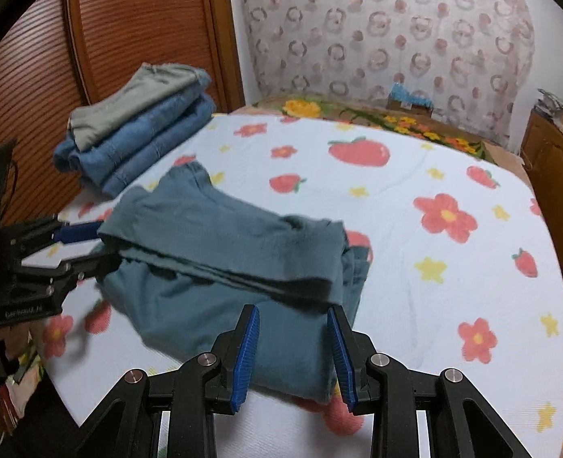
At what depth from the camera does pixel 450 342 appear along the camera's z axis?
0.13 meters

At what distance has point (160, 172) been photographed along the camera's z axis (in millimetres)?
327

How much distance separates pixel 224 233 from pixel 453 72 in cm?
199.3

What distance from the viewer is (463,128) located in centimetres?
145.6

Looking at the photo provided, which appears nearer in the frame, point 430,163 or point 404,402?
point 404,402

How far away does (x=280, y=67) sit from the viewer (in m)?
1.84

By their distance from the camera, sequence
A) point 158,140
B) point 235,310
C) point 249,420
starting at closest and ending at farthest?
1. point 249,420
2. point 235,310
3. point 158,140

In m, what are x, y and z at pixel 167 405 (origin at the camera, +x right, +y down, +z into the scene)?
(-0.037, 0.054, 0.060)

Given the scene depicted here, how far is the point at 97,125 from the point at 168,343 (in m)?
0.33

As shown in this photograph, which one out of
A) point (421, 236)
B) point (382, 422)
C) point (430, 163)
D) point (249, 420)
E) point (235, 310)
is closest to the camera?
point (382, 422)

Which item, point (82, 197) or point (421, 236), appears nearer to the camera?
point (421, 236)

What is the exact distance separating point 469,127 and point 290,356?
2080 millimetres

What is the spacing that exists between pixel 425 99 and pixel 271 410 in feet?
6.61

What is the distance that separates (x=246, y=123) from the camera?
0.41m

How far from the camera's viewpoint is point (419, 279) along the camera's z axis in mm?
165

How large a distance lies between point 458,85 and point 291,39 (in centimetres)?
130.6

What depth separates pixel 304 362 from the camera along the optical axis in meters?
0.12

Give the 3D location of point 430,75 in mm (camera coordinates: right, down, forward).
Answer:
(1044, -1137, 1369)

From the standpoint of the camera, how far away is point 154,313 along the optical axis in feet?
0.52

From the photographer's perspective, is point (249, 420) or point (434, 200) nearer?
point (249, 420)

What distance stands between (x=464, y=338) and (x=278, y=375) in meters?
0.12

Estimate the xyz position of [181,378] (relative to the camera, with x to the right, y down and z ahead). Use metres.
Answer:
(-0.032, 0.045, 0.065)

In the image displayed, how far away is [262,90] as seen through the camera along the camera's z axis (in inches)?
81.28
